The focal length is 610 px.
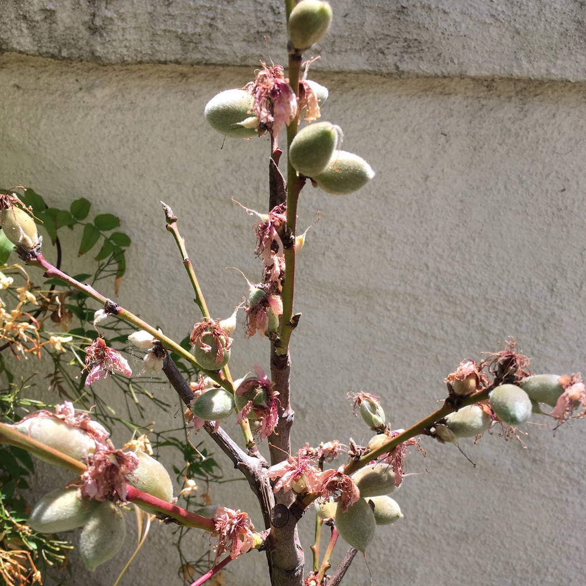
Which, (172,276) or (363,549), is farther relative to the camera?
(172,276)

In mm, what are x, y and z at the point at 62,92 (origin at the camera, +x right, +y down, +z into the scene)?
(-332, -289, 875)

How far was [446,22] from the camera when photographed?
0.79 meters

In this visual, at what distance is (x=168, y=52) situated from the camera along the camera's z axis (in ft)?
2.63

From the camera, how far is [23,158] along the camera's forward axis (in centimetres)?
91

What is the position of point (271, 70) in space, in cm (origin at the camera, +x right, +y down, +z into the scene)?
(-1, -13, 36)

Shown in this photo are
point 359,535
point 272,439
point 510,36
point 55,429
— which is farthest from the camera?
point 510,36

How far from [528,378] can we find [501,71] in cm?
61

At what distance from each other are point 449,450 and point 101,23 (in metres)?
0.76

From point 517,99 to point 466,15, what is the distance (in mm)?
135

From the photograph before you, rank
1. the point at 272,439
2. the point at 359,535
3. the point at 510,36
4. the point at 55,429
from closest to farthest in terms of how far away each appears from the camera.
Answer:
the point at 55,429
the point at 359,535
the point at 272,439
the point at 510,36

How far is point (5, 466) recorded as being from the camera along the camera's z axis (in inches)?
32.6

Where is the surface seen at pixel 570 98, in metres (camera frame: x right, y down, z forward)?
(0.38, -0.27, 0.83)

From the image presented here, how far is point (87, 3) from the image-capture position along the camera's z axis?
80 cm

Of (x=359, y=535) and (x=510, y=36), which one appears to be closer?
(x=359, y=535)

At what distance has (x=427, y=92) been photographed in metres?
0.85

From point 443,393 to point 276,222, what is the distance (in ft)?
2.01

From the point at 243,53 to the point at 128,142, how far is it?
221 millimetres

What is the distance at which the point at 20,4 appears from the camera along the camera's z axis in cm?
80

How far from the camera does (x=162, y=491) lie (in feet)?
1.18

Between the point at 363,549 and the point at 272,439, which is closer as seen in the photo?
the point at 363,549

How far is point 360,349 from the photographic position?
2.93 feet

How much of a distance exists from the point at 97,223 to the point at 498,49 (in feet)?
1.94
